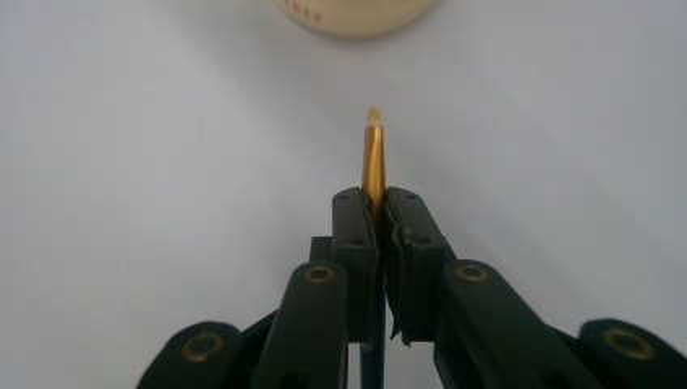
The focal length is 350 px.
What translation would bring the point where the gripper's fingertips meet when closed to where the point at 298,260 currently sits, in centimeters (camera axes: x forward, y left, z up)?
(4.6, 2.9, -2.3)

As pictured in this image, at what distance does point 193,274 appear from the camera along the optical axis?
15.5 centimetres

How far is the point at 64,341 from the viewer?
0.487ft

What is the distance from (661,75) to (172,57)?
249 mm

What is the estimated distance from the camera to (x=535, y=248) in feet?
0.538

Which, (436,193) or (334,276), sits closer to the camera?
(334,276)

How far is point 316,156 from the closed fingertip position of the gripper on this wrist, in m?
0.063

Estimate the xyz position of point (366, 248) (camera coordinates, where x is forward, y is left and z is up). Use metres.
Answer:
(0.074, -0.005, -0.011)

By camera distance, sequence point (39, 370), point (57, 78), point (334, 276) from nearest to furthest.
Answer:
1. point (334, 276)
2. point (39, 370)
3. point (57, 78)

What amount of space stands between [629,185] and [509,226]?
0.065 m

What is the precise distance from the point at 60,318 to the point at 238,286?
7.6 cm

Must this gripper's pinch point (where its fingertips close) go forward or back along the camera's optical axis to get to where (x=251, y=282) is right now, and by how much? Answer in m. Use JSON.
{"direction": "forward", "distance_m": 0.044}

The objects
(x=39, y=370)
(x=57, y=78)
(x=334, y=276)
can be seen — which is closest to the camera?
(x=334, y=276)

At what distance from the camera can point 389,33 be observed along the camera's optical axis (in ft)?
0.585

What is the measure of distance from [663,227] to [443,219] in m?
0.108

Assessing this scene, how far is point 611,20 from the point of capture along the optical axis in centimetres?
18.6

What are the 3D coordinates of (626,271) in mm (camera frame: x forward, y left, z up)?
(164, -133, -36)

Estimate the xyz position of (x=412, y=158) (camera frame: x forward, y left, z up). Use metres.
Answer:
(0.168, -0.033, 0.017)

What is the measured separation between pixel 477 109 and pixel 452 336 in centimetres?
13.6

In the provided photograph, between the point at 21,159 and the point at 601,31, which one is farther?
the point at 601,31

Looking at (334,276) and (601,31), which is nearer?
(334,276)

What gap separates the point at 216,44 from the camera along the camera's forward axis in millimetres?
173

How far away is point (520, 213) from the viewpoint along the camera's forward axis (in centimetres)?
16.6

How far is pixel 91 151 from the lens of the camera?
0.531ft

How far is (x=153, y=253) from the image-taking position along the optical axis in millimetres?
156

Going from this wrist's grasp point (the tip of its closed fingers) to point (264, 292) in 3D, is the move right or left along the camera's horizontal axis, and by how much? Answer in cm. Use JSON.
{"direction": "left", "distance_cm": 4.3}

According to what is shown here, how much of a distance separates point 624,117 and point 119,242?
9.86 inches
